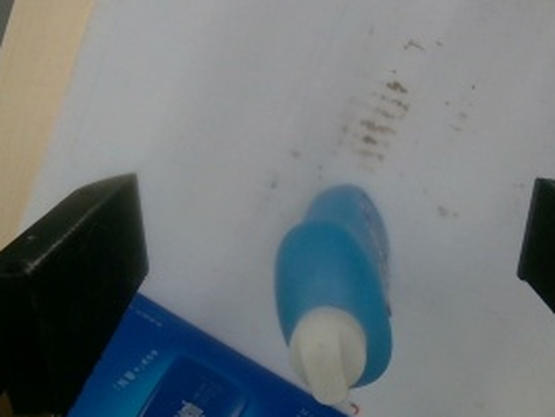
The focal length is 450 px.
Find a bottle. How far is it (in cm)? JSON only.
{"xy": [332, 260], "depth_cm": 21.6}
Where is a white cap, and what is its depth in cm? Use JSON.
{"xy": [328, 341], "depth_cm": 18.3}
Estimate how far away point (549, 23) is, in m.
0.322
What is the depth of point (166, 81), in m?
0.386
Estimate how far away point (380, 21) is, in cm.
34.5
